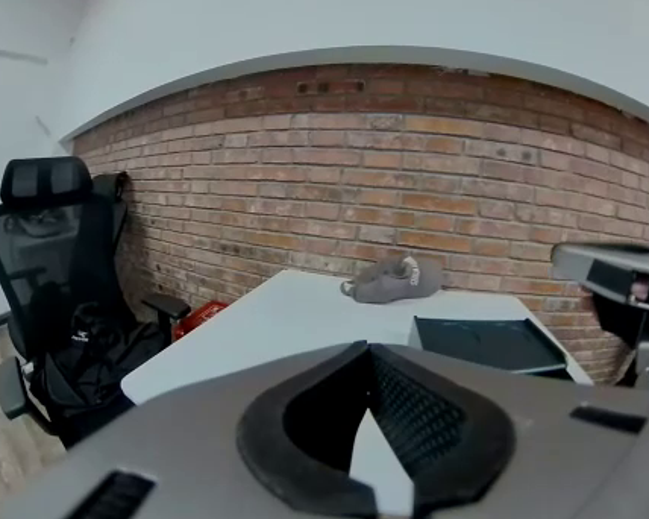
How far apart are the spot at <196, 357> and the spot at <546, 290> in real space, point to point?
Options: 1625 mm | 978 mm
978 mm

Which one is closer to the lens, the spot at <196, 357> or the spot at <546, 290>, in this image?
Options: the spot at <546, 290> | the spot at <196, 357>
the spot at <196, 357>

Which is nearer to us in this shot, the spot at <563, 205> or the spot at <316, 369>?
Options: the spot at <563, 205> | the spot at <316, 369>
the spot at <316, 369>

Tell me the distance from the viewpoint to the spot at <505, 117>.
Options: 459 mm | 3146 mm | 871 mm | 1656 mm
459 mm

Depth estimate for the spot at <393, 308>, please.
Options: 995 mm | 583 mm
583 mm

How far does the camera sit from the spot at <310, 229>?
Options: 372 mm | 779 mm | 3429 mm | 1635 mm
779 mm

